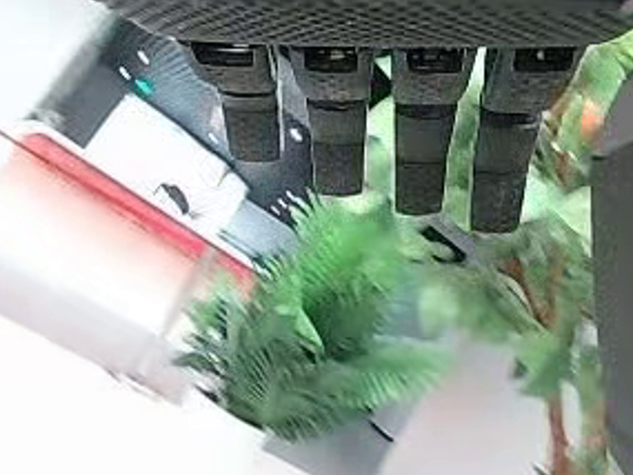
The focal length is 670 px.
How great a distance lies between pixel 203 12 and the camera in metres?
0.08

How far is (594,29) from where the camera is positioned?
0.07 metres

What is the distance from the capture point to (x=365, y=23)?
0.244ft

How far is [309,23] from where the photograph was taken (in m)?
0.08

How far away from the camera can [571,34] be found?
7.0 centimetres

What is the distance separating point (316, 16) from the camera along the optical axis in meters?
0.07

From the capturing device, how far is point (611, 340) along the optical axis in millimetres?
96

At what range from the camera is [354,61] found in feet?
0.44

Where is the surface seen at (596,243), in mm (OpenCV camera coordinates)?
(40, 1, 93)

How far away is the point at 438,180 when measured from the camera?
7.14 inches
